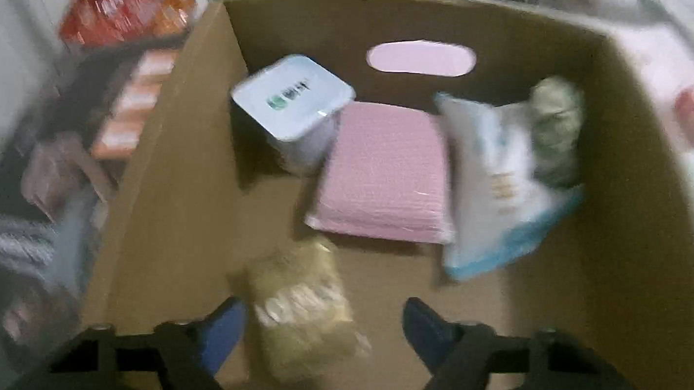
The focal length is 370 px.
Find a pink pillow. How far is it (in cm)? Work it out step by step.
Pixel: (386, 178)
Endpoints: (326, 164), (449, 179)
Size in the image = √((449 − 326)² + (179 − 164)²) = 124 px
Actual size ≈ 8.1 cm
Distance = focal length × actual size / size in the image = 370 × 8.1 / 124 = 24.2 cm
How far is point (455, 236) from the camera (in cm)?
22.2
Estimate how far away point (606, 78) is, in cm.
18.2
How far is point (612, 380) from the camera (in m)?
0.06
